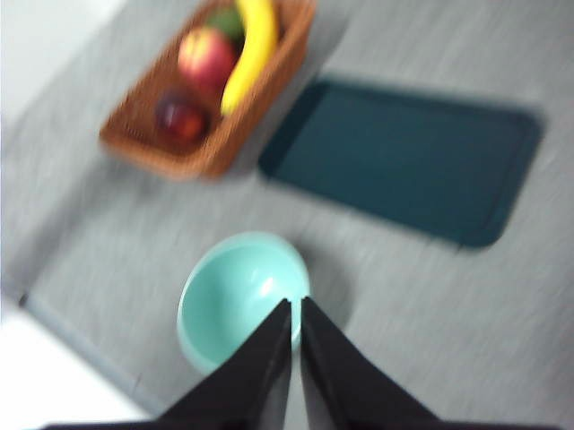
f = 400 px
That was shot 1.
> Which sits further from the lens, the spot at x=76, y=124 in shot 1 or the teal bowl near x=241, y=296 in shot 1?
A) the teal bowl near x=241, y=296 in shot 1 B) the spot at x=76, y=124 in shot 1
B
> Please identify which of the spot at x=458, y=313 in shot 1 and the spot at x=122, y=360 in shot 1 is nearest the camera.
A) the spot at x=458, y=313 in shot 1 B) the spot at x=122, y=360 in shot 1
A
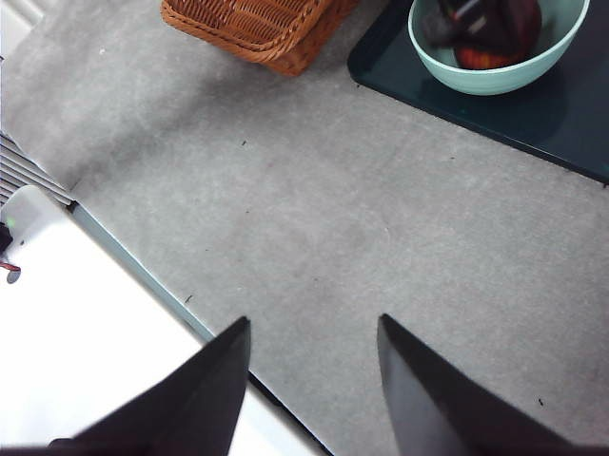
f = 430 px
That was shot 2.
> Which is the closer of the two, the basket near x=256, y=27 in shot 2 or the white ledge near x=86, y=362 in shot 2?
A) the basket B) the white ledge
B
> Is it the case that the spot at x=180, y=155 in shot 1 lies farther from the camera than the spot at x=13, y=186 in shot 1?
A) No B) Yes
A
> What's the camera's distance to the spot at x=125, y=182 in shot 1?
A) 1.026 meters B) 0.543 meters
B
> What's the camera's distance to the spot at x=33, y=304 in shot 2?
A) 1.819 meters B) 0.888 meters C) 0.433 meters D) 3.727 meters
C
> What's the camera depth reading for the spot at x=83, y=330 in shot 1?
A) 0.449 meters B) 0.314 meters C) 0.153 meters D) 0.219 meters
A
